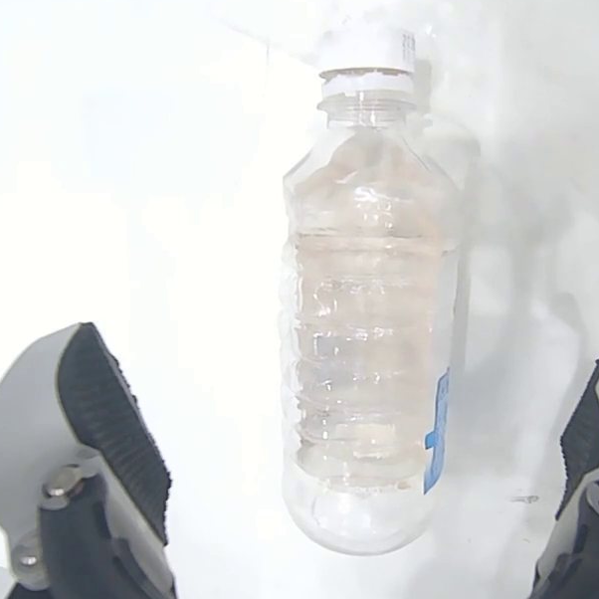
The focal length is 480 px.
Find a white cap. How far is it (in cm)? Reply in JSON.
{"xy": [366, 57], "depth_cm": 12.9}
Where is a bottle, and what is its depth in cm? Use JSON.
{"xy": [371, 254], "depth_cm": 14.2}
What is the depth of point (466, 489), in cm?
24.0
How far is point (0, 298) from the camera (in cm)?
23.4
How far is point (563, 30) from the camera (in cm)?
16.3
